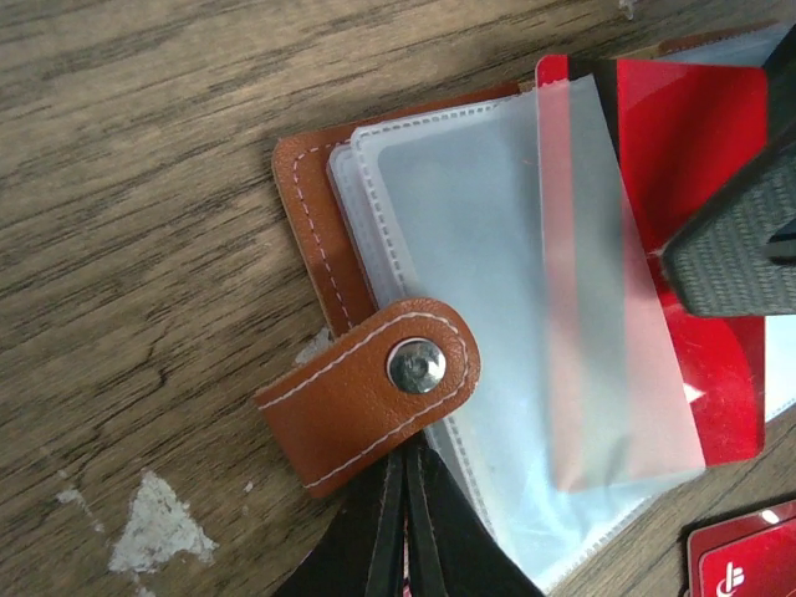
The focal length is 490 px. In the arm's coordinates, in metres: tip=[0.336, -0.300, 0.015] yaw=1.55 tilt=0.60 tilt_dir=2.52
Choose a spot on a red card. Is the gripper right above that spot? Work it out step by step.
Red card: at (687, 123)
Going straight down, the gripper lands at: (397, 473)
Offset right in the image ≈ 0.055 m
Offset up in the image ≈ 0.071 m
Image right, in the arm's axes = (cos(yaw), sin(yaw)) = (cos(1.55), sin(1.55)) = (0.021, 1.000)
Image up, in the arm's axes = (-sin(yaw), cos(yaw)) = (-1.000, 0.021)
Move = offset right × image right + offset up × image up = 0.055 × (0.021, 1.000) + 0.071 × (-1.000, 0.021) = (-0.070, 0.056) m
New position = tip + move = (0.336, -0.300) + (-0.070, 0.056) = (0.266, -0.244) m
Length of the move = √((-0.070)² + 0.056²) = 0.090 m
Lined up (within 0.02 m)? 0.090 ≥ 0.02, so no
